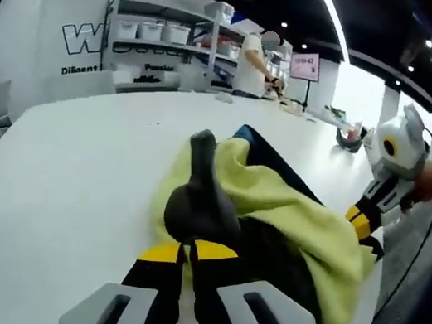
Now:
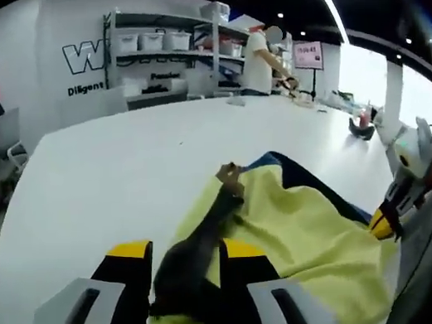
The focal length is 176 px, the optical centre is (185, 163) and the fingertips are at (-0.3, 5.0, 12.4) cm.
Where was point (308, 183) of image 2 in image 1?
[271, 165]
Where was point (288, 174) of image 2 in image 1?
[256, 153]
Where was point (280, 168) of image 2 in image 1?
[248, 144]
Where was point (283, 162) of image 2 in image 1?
[255, 139]
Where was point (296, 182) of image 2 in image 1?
[260, 162]
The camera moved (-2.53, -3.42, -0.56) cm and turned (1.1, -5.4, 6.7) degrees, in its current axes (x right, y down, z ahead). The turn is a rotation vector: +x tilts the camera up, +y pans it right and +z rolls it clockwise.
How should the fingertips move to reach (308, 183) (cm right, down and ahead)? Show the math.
Match in image 1: (271, 165)
Lens distortion: too large to triangulate
Depth ≈ 23.0 cm
Right of the camera ≈ 19.6 cm
Down from the camera ≈ 3.2 cm
Offset = (right, down, depth) − fingertips = (19.6, 3.2, 23.0) − (-0.3, 5.0, 12.4) = (19.9, -1.8, 10.6) cm
Between the fingers? no
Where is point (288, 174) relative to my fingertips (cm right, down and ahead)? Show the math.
Match in image 1: (256, 153)
Lens distortion: too large to triangulate
Depth ≈ 26.0 cm
Right of the camera ≈ 17.5 cm
Down from the camera ≈ 1.8 cm
Offset = (right, down, depth) − fingertips = (17.5, 1.8, 26.0) − (-0.3, 5.0, 12.4) = (17.8, -3.2, 13.6) cm
Between the fingers? no
